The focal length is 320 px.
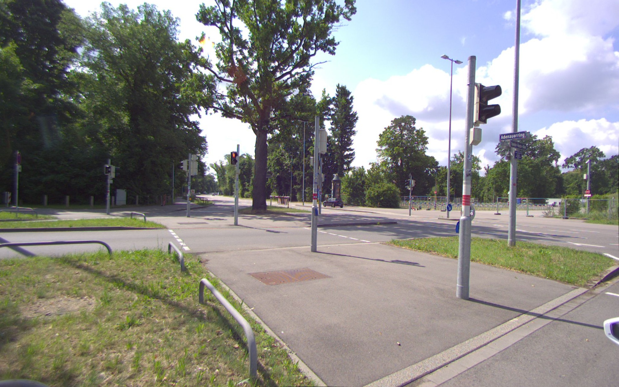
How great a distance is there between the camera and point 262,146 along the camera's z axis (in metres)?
22.5

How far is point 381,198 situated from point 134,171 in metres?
36.0

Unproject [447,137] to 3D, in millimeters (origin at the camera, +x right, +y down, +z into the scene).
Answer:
(10754, -4443, 25213)

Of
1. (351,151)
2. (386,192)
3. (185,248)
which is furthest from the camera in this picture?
(351,151)

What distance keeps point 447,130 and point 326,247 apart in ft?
67.4

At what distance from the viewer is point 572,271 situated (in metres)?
6.37

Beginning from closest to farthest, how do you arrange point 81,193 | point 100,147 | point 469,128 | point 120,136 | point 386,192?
1. point 469,128
2. point 81,193
3. point 100,147
4. point 120,136
5. point 386,192

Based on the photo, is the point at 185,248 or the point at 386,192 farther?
the point at 386,192

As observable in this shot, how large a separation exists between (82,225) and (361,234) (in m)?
9.63

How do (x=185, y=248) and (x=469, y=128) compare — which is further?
(x=185, y=248)

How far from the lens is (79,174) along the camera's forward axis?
2665cm

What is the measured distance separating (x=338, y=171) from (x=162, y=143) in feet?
137

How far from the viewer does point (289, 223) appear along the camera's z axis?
14789 millimetres

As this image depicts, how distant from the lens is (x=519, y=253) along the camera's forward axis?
7.87 metres

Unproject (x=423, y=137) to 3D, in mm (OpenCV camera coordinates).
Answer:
(27294, -13702, 77568)

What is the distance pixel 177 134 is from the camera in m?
28.3

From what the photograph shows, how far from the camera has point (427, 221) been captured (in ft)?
60.6

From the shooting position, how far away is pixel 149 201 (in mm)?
31546

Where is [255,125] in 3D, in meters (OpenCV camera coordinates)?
(-3.88, -4.63, 21.81)

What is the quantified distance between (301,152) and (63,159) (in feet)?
184

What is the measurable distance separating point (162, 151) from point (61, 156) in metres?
7.72

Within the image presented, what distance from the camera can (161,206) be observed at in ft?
88.8

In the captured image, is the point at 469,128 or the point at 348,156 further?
the point at 348,156
